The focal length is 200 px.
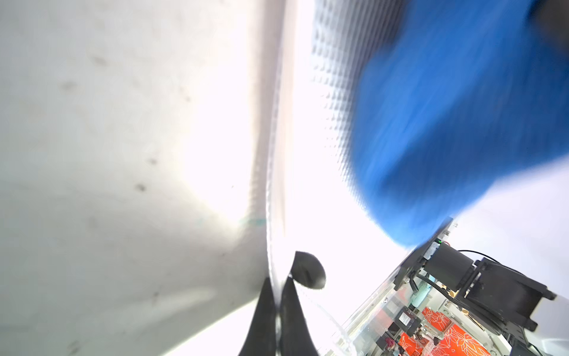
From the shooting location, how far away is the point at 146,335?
0.06m

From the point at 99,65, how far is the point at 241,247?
5.8cm

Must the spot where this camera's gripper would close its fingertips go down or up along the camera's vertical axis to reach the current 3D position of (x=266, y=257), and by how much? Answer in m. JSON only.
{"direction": "up", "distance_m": 0.019}

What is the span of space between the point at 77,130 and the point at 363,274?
207mm

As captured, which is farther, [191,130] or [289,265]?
[289,265]

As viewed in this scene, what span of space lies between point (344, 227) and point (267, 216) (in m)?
0.06

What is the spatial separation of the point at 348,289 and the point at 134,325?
0.17 m

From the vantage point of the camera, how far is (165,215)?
0.05 metres

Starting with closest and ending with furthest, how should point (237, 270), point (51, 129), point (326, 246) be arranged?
point (51, 129)
point (237, 270)
point (326, 246)

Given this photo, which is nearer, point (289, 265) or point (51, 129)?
point (51, 129)

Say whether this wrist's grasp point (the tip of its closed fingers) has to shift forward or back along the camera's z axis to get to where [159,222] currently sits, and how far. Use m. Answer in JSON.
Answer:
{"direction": "back", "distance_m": 0.046}

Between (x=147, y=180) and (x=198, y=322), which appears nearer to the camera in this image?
(x=147, y=180)

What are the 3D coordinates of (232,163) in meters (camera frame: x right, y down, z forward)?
(-0.013, -0.003, 0.053)

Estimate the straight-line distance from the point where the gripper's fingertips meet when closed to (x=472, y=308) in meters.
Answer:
0.41

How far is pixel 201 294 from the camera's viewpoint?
69mm

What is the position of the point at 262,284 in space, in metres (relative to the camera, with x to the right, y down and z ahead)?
(-0.009, 0.045, 0.089)

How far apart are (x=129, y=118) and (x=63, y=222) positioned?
23 mm

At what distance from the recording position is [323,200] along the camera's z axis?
87 millimetres

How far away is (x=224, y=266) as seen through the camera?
70mm

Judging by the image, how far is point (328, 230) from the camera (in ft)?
0.34

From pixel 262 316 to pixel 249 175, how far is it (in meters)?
0.05

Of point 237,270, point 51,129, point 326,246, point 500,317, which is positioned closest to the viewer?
point 51,129

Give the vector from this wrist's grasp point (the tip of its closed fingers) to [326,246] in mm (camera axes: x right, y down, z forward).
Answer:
(25, -14, 16)

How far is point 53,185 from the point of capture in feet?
0.12

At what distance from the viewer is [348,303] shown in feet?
0.66

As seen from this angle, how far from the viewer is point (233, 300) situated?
0.267ft

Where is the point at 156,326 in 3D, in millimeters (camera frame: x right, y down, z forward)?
(-40, 45, 64)
